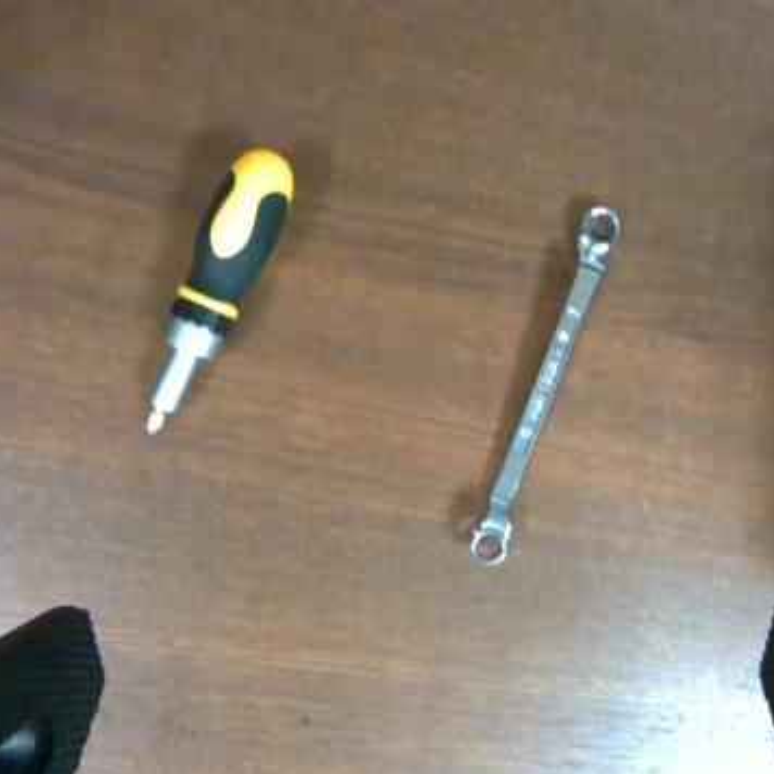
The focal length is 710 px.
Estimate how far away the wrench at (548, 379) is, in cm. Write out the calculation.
Real span ≈ 17.0 cm
Opposite edges: (484, 564), (608, 209)
Apparent span = √((608 − 484)² + (564 − 209)²) = 376 px
Depth = focal length × real span / apparent span = 710 × 17.0 / 376 = 32.1 cm
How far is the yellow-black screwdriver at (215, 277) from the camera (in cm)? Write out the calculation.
Real span ≈ 10.9 cm
Opposite edges: (152, 405), (276, 156)
Apparent span = √((276 − 152)² + (405 − 156)²) = 278 px
Depth = focal length × real span / apparent span = 710 × 10.9 / 278 = 27.8 cm
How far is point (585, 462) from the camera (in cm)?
32.0
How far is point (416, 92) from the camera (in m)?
0.315
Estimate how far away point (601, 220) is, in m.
0.324
